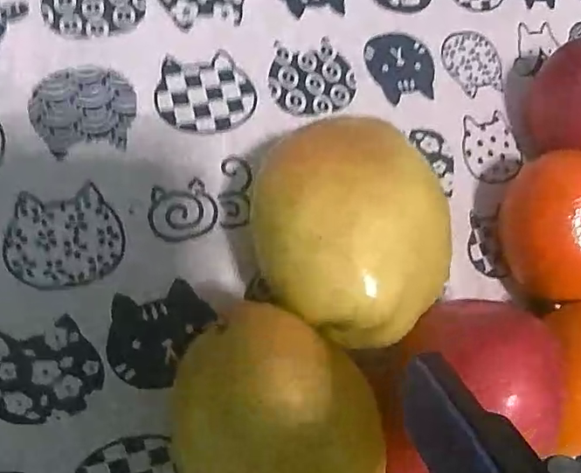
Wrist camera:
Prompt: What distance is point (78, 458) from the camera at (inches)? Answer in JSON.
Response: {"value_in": 6.1}

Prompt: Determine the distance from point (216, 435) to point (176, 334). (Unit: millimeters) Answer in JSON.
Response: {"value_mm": 56}

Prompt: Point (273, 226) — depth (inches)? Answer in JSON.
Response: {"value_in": 6.2}

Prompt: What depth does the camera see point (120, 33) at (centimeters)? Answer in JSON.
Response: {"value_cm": 18.9}

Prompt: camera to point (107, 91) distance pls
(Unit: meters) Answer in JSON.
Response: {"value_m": 0.184}

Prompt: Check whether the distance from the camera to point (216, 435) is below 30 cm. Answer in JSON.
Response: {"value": true}

